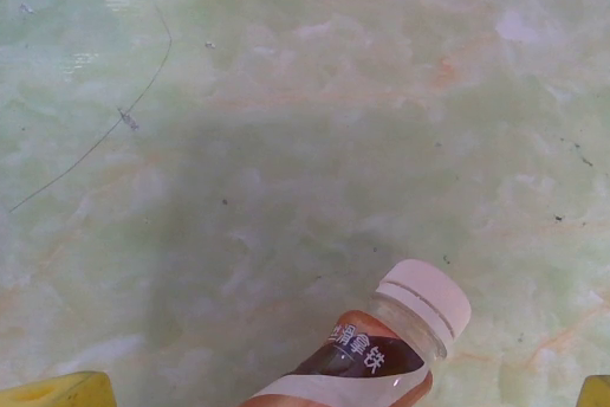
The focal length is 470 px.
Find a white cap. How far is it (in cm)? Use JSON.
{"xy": [414, 282], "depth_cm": 15.4}
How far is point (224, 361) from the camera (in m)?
0.169
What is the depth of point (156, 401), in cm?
16.3
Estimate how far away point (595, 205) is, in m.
0.198
